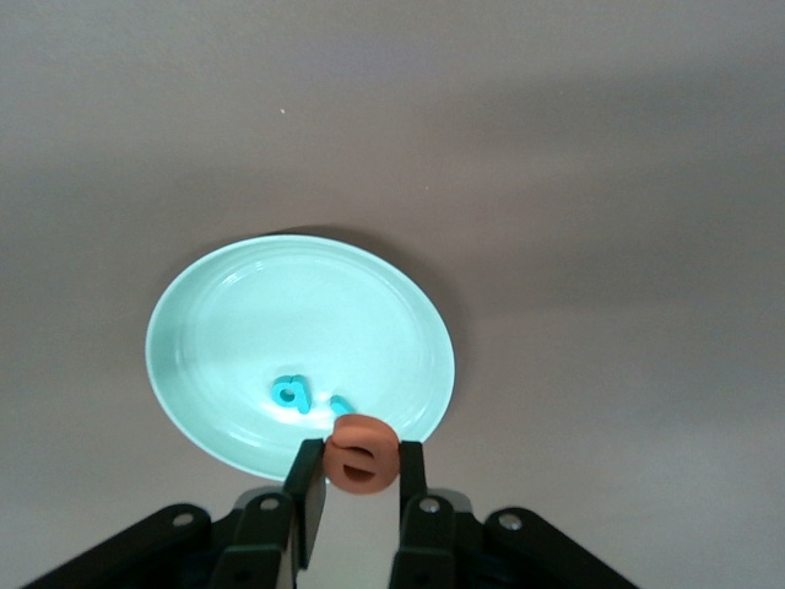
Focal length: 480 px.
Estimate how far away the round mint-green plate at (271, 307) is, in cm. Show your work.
Actual span ≈ 19.4 cm
Edge pixels: (154, 389), (437, 312)
Span in the image = √((437 − 154)² + (389 − 312)²) = 293 px
Distance = focal length × actual span / span in the image = 480 × 19.4 / 293 = 31.8 cm
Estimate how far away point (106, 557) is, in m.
0.098
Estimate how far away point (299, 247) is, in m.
0.281
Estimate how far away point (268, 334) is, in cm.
31.8
